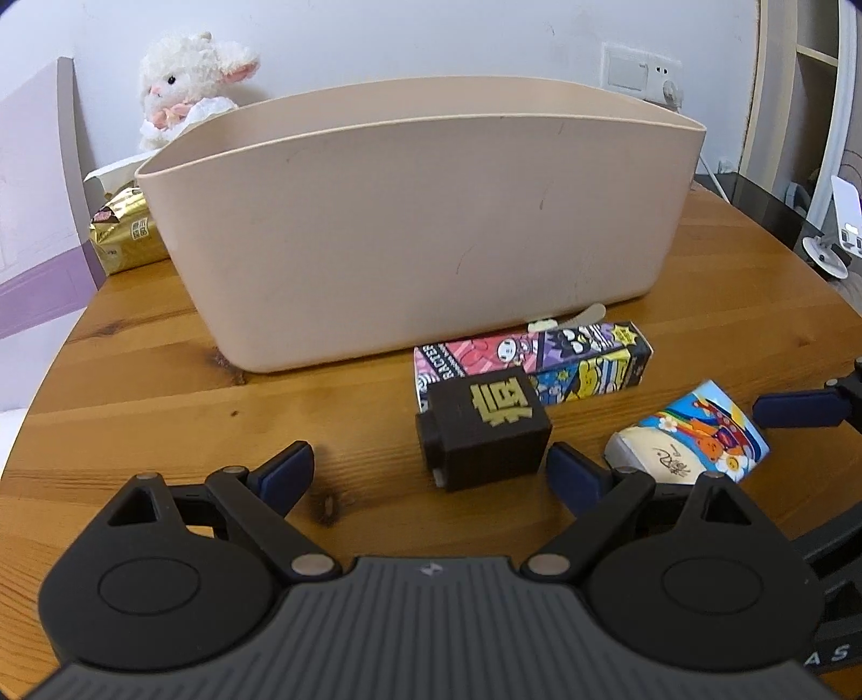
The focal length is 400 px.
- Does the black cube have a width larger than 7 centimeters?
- No.
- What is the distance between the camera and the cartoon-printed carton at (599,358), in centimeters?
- 17.1 centimeters.
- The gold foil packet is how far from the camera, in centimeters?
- 29.0 centimeters.
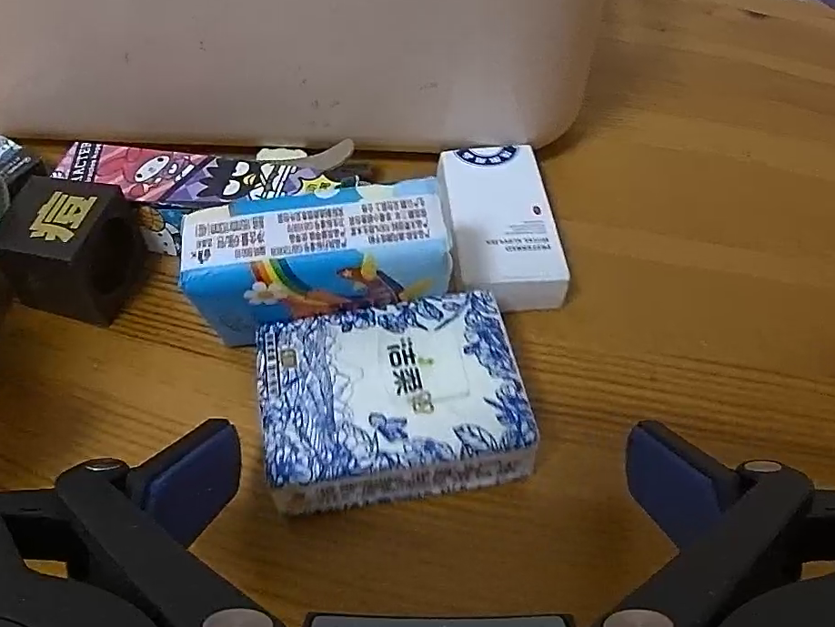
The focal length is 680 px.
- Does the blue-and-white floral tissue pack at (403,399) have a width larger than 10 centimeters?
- No.
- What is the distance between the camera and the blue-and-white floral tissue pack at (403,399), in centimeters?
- 15.8 centimeters.
